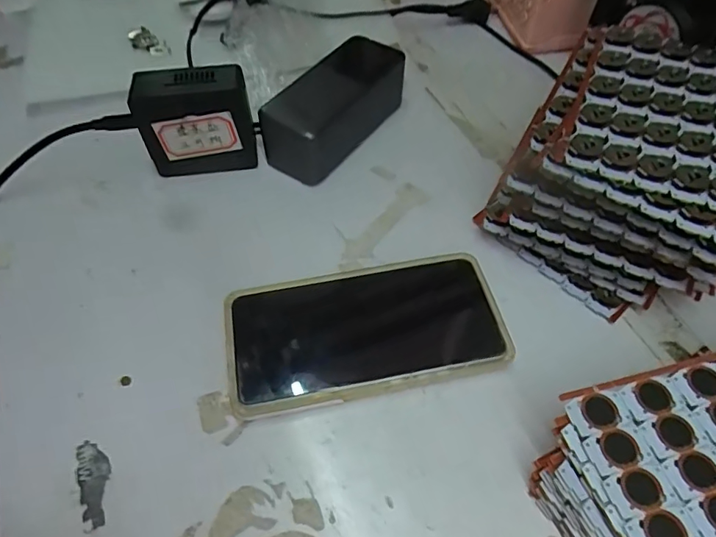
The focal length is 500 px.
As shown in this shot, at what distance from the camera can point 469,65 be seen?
48.8cm

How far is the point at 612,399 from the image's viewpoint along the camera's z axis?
0.247 meters

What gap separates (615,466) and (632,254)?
0.438ft

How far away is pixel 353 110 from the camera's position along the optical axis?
385 mm

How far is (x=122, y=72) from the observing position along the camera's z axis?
715 mm

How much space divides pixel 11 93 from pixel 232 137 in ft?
0.990

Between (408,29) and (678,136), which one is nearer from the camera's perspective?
(678,136)

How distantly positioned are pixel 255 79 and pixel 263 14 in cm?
10.0

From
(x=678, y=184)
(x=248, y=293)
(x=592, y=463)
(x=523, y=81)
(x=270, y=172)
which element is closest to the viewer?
(x=592, y=463)

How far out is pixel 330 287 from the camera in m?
0.325

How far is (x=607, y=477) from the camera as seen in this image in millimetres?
227

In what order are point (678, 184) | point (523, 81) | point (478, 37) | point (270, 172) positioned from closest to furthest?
1. point (678, 184)
2. point (270, 172)
3. point (523, 81)
4. point (478, 37)

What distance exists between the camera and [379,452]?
0.270 m

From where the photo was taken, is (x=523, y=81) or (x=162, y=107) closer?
(x=162, y=107)

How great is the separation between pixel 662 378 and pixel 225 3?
0.493 metres

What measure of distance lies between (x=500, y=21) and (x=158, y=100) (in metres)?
0.379

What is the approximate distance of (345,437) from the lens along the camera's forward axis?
0.274 m

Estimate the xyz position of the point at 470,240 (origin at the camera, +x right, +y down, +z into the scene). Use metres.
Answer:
(0.081, -0.020, 0.357)

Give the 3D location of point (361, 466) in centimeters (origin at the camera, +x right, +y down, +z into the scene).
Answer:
(0.2, 10.6, 26.5)

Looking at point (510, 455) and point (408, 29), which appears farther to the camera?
point (408, 29)

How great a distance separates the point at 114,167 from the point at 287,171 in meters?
0.129

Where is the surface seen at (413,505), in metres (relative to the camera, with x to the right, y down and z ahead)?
(0.029, 0.123, 0.258)

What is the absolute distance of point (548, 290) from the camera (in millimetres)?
336
